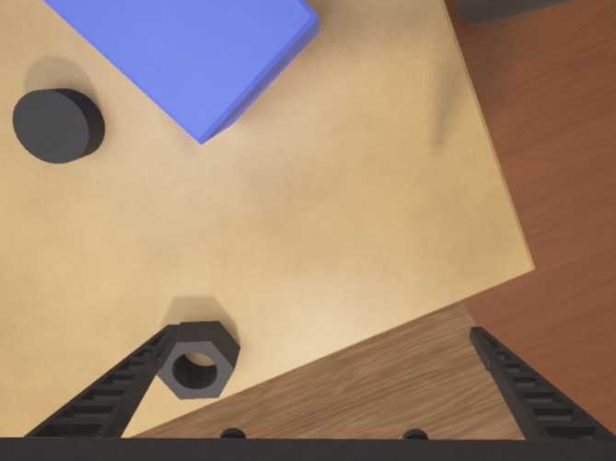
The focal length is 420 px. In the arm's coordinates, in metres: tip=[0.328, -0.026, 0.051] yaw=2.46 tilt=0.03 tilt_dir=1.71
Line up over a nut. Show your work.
Nut: at (197, 375)
Going straight down, the gripper lands at: (323, 257)
Offset right in the picture ~ -0.062 m
Offset up in the picture ~ -0.060 m
Picture right, in the arm's axes = (cos(yaw), sin(yaw)) = (cos(2.46), sin(2.46)) = (-0.777, 0.630)
Picture up, in the arm's axes = (-sin(yaw), cos(yaw)) = (-0.630, -0.777)
Move = offset right * picture right + offset up * picture up = -0.062 * (-0.777, 0.630) + (-0.060) * (-0.630, -0.777) = (0.086, 0.008) m
Target = tip + move = (0.328, -0.026) + (0.086, 0.008) = (0.414, -0.018) m
Distance to move = sqrt(0.086**2 + 0.008**2) = 0.086 m
Lined up to begin with (within 0.02 m)? 0.086 >= 0.02, so no
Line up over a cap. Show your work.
Cap: at (58, 124)
Going straight down, the gripper lands at: (323, 257)
Offset right in the picture ~ -0.102 m
Offset up in the picture ~ 0.062 m
Picture right, in the arm's axes = (cos(yaw), sin(yaw)) = (cos(2.46), sin(2.46)) = (-0.777, 0.630)
Picture up, in the arm's axes = (-sin(yaw), cos(yaw)) = (-0.630, -0.777)
Move = offset right * picture right + offset up * picture up = -0.102 * (-0.777, 0.630) + 0.062 * (-0.630, -0.777) = (0.040, -0.112) m
Target = tip + move = (0.328, -0.026) + (0.040, -0.112) = (0.368, -0.138) m
Distance to move = sqrt(0.040**2 + (-0.112)**2) = 0.119 m
Lined up to begin with (within 0.02 m)? 0.119 >= 0.02, so no
